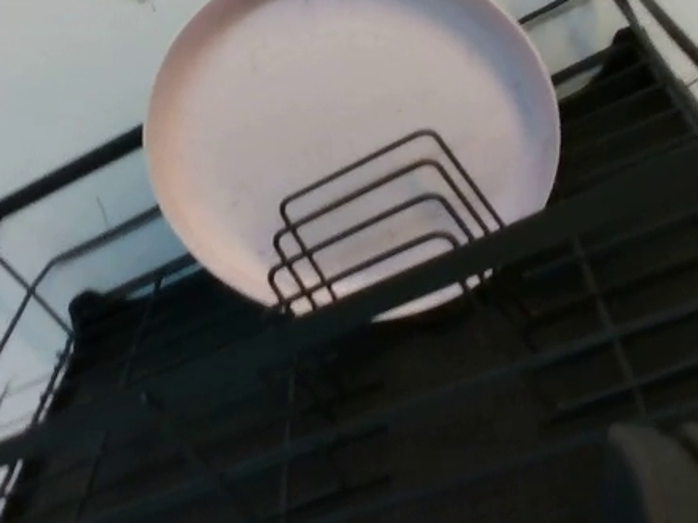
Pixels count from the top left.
**Question:** How far is pixel 450,243 from me, looking through this camera? (Unit: cm)
**Answer:** 48.9 cm

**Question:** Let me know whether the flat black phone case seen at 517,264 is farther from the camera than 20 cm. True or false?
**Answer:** I don't see the flat black phone case anywhere in the frame.

**Question:** How far does the camera sit from the dividers seen at 376,224? (Unit: cm)
**Answer:** 49.7 cm

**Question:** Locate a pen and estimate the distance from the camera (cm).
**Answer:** I can't find the pen in this picture.

**Question:** Pixel 480,153 is how far from the camera? (Unit: cm)
**Answer:** 48.0 cm

